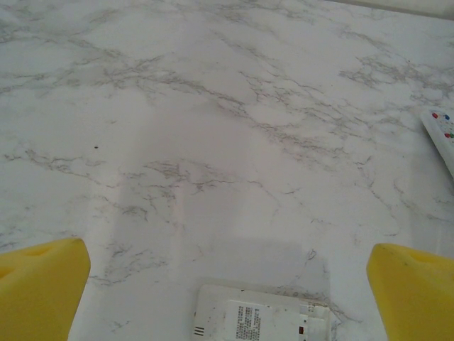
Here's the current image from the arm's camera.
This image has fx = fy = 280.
How far away from the fingertips is the remote control at (443, 133), in inches? Leave out the unit.
15.9
